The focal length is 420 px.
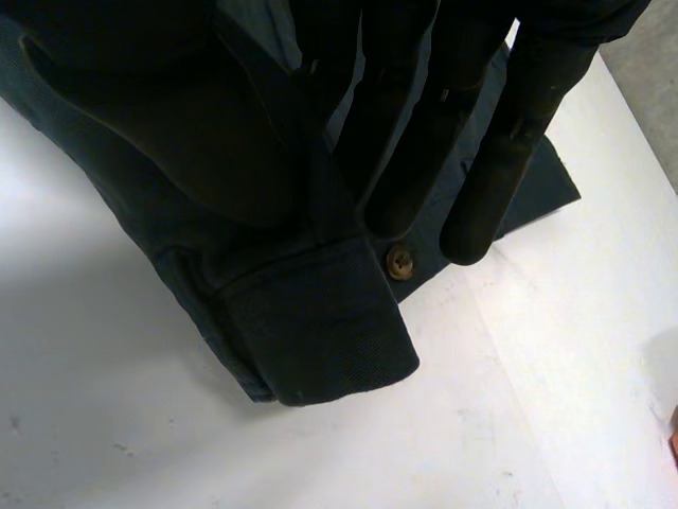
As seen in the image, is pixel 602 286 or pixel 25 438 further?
pixel 602 286

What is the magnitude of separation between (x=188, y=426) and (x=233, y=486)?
2.7 cm

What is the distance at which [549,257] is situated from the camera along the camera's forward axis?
32.5cm

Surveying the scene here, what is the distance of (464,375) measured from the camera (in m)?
0.23

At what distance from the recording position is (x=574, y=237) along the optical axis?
36.2 cm

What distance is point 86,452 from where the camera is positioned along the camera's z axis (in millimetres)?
128

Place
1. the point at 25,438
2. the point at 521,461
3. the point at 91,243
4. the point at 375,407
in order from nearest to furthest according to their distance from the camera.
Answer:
the point at 25,438, the point at 91,243, the point at 375,407, the point at 521,461

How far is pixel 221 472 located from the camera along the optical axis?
14.7 centimetres

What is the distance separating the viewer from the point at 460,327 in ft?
0.79

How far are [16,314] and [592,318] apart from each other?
36.6 centimetres

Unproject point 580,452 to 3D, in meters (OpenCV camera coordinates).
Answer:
(0.156, 0.128, 0.263)

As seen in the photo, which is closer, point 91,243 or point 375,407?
point 91,243

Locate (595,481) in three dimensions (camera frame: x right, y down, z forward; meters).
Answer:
(0.165, 0.146, 0.262)

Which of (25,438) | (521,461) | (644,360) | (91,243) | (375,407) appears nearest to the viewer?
(25,438)

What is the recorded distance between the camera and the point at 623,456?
28.8cm

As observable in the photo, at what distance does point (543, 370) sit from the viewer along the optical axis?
271 millimetres

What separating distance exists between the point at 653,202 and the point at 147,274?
1.984 ft

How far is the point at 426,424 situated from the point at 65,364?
157 mm

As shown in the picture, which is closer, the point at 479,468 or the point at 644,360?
the point at 479,468

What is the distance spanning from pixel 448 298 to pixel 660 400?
24.8 cm

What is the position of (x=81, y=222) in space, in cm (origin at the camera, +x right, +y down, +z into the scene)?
(-9.2, -1.0, 15.0)

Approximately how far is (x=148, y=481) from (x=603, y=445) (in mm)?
287

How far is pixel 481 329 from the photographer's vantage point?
25.1cm
